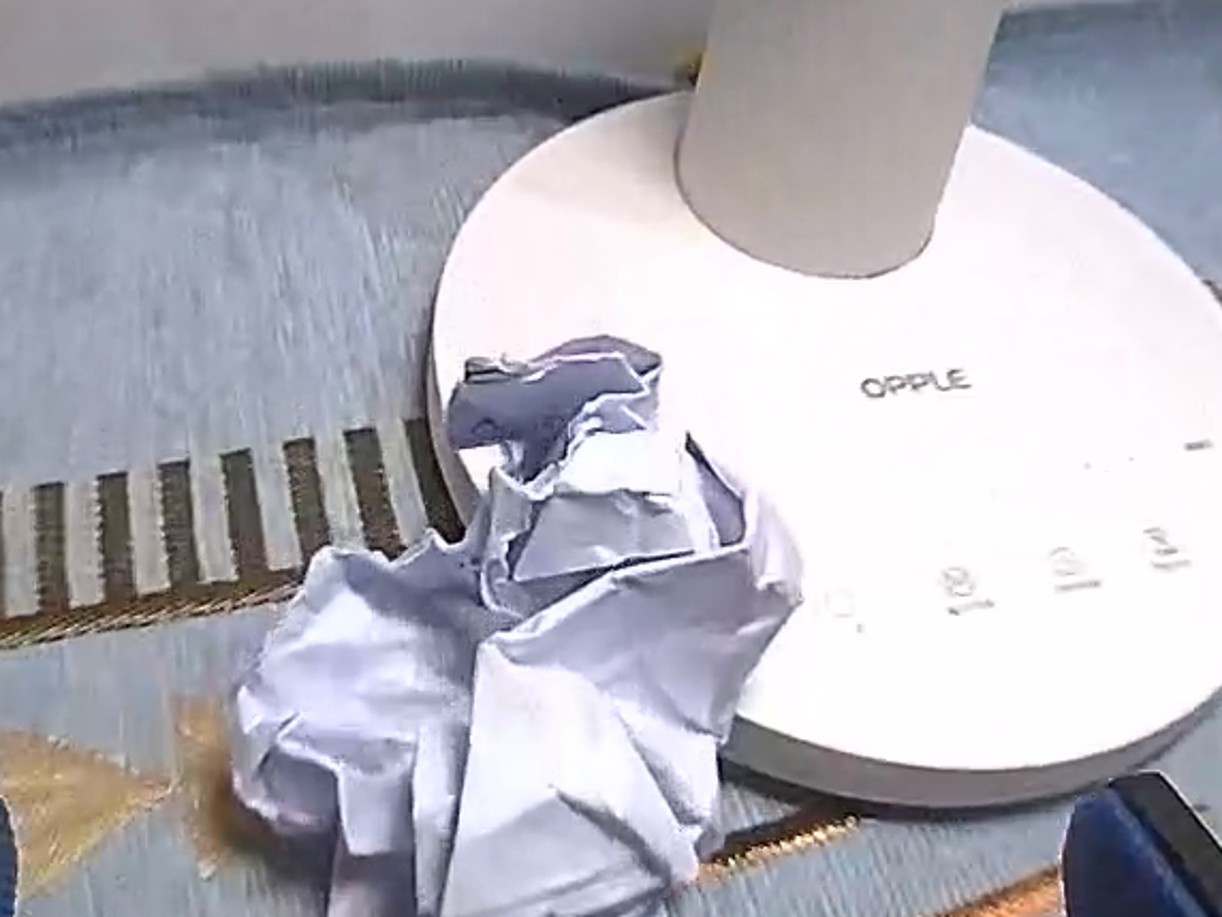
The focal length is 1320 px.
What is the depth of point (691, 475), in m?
0.151
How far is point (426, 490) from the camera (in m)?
0.212
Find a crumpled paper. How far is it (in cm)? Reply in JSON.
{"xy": [524, 674], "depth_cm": 13.8}
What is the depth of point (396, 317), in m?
0.237
